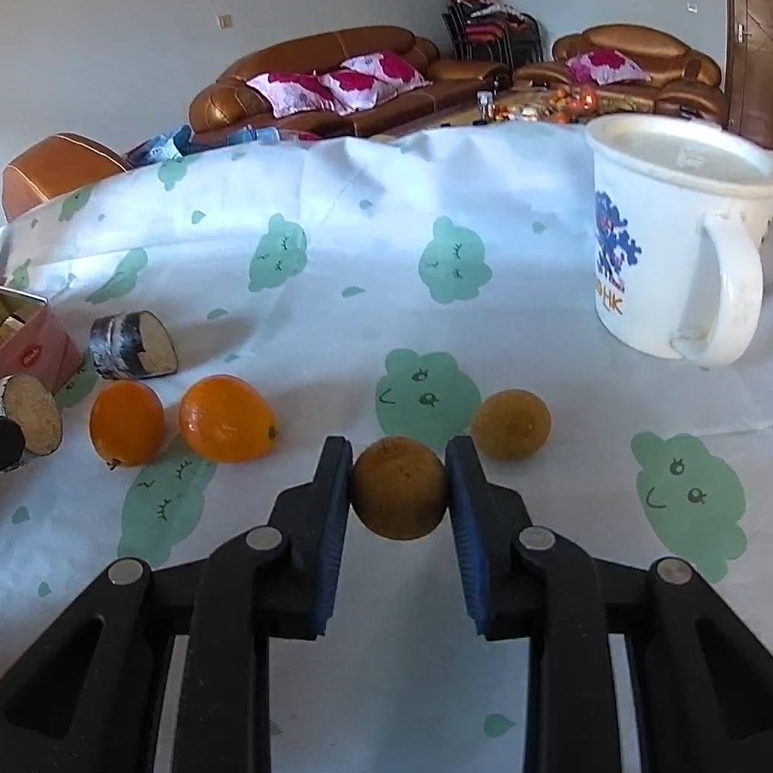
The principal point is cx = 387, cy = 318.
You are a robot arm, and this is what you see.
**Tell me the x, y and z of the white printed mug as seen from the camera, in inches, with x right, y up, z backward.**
[4.5, 1.4, -6.1]

